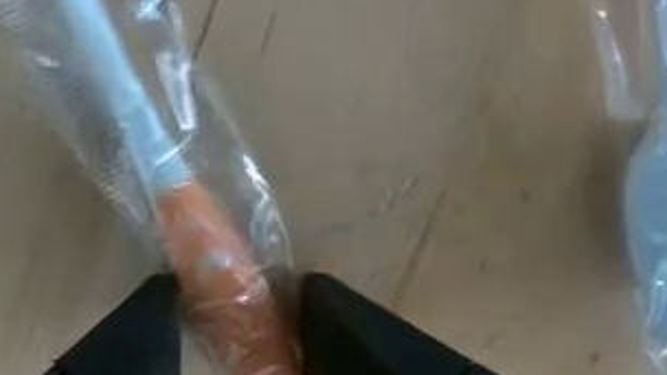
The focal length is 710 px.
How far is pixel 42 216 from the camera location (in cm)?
8.0

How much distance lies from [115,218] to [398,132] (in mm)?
35

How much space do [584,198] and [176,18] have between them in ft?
0.17

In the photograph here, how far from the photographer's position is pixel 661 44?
8.6 cm

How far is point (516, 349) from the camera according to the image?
0.321ft

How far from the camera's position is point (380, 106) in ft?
0.28

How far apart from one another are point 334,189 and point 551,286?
29 millimetres

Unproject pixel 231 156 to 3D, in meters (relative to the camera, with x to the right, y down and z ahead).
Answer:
(-0.012, -0.004, 0.084)

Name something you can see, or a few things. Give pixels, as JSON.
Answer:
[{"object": "clear plastic wrapper", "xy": [224, 325]}]

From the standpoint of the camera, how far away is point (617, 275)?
0.09m

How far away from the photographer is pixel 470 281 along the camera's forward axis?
9.2 centimetres

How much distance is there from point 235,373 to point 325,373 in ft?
0.04

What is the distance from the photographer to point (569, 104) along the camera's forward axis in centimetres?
8.8

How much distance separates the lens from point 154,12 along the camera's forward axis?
77 millimetres

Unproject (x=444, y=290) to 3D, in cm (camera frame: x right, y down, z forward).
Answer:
(1.3, 1.3, 9.2)
